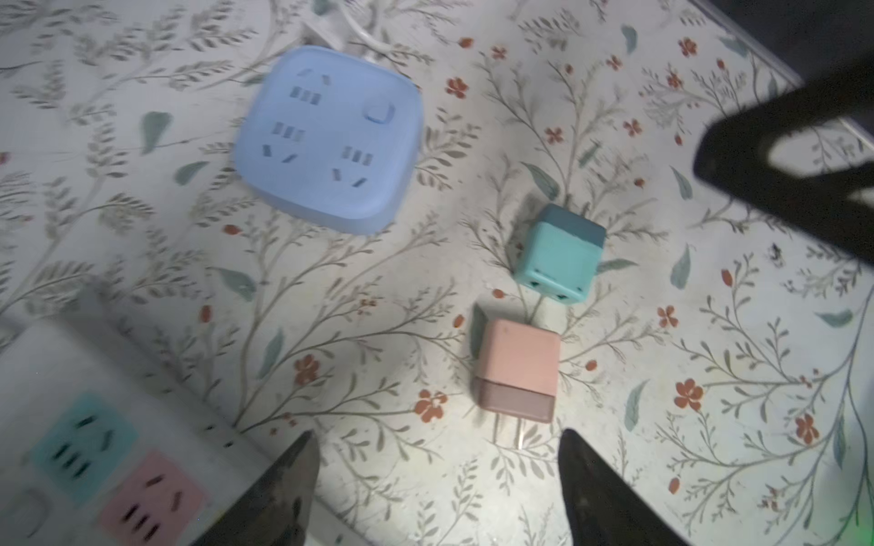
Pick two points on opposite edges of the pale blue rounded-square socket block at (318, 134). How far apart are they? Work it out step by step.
True size ≈ 10.0 cm
Endpoints: (249, 109), (413, 168)
Apparent size = sqrt((413 - 249)^2 + (168 - 109)^2) = 174 px
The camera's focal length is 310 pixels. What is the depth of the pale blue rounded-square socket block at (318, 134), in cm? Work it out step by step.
Distance = focal length * true size / apparent size = 310 * 10.0 / 174 = 17.8 cm
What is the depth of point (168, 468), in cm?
14.1
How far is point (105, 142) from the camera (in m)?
0.201
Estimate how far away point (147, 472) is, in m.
0.140
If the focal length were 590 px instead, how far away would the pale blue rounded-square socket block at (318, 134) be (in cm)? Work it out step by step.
Distance = focal length * true size / apparent size = 590 * 10.0 / 174 = 33.9 cm
